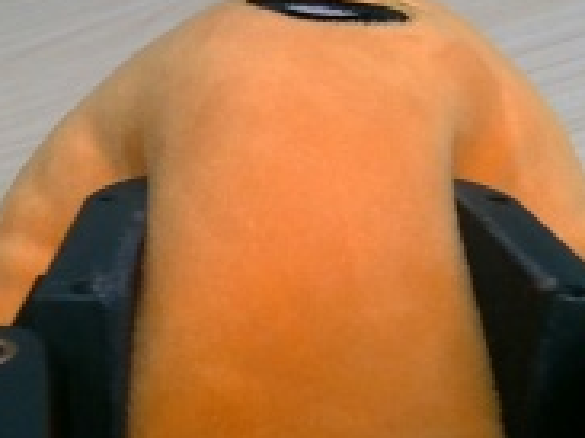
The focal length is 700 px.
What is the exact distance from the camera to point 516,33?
0.308 meters

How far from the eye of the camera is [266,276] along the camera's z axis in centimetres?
8.2

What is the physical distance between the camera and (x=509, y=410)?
81mm

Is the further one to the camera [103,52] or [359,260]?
[103,52]

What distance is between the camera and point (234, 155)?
9.0 cm

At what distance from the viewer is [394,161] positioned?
9.4cm

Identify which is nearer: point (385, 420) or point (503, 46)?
point (385, 420)

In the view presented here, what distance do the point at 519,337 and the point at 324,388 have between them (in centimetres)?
2.2

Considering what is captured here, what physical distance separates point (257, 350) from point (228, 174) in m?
0.023

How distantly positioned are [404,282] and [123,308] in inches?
1.32

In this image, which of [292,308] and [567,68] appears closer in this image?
[292,308]

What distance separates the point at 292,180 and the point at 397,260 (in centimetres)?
1.6

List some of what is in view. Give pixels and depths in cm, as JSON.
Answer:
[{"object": "orange plush toy", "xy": [308, 219], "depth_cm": 8.6}]

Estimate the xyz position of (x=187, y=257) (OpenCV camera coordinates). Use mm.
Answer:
(-13, 5, 83)

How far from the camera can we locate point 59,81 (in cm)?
30.3

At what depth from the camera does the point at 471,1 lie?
13.18 inches

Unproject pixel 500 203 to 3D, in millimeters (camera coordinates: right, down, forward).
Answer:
(28, -2, 97)

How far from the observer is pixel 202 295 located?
0.265 feet
